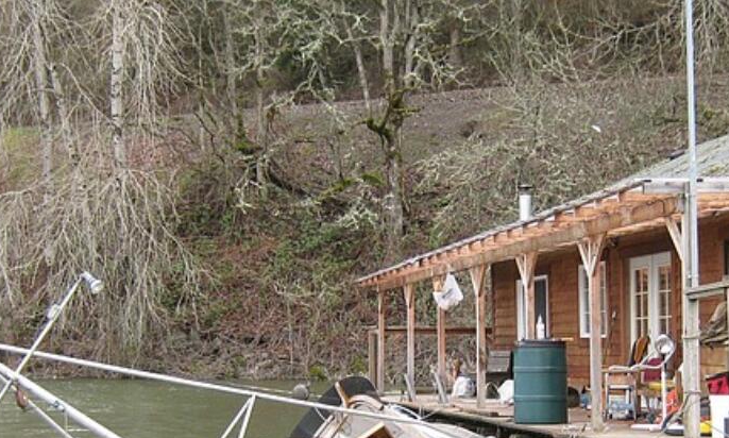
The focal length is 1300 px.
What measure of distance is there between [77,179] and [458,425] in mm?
11791

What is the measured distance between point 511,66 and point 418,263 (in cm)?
1520

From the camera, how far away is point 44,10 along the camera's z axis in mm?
27724

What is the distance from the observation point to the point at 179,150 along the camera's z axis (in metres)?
33.7

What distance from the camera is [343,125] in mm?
33995

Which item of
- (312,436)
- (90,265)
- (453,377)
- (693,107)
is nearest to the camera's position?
(693,107)

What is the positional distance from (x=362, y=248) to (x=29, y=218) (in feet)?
33.9

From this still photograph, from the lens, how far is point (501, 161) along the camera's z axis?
30.7 m

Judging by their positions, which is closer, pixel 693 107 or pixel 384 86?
pixel 693 107

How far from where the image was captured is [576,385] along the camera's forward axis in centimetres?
1982

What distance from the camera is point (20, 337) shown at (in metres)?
30.6

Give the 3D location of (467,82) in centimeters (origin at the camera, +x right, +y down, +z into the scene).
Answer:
(310, -413, 3925)

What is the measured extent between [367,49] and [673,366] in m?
22.8

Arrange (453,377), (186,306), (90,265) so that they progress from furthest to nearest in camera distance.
1. (186,306)
2. (90,265)
3. (453,377)

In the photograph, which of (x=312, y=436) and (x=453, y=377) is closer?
(x=312, y=436)

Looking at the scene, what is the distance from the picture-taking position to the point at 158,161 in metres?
30.4

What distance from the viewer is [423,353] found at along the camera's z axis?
103 ft

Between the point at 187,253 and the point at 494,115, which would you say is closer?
the point at 187,253

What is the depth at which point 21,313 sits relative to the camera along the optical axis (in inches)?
1155

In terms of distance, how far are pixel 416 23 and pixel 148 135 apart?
29.1 ft

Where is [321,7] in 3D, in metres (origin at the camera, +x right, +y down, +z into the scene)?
(-1.09, -5.38, 33.31)

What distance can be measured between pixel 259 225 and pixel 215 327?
4.00 meters

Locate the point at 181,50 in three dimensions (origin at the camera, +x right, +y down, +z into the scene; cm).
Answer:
(-488, -449, 3498)
